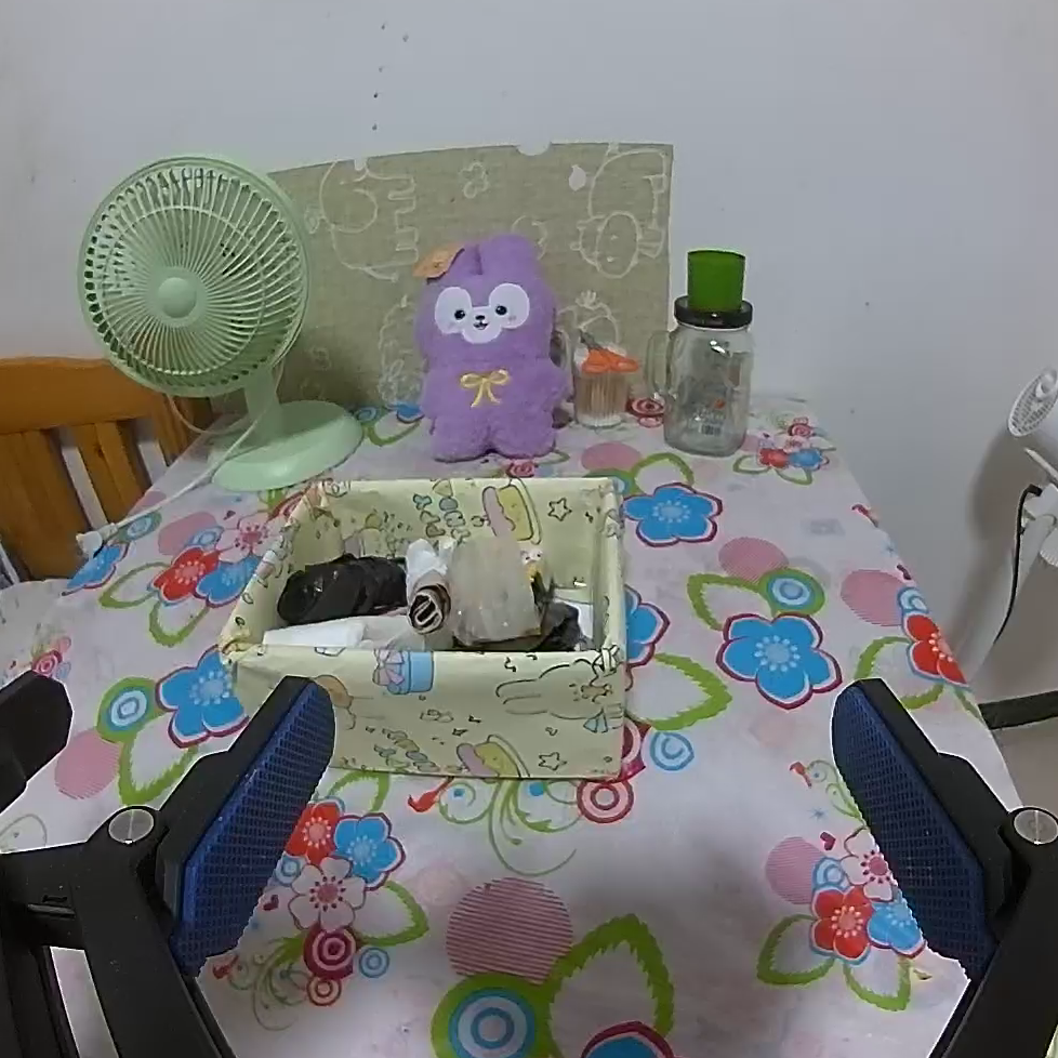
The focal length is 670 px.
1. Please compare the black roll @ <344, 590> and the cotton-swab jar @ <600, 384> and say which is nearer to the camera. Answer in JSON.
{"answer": "black roll"}
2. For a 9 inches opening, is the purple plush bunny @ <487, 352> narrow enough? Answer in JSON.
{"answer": true}
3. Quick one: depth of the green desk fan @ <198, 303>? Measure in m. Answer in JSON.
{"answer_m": 0.454}
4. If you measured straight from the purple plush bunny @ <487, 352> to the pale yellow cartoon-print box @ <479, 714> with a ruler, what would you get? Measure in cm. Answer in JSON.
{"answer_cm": 38.5}
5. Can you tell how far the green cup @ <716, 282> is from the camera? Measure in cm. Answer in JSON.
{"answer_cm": 54.9}
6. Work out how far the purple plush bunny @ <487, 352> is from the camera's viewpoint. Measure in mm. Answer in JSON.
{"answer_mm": 599}
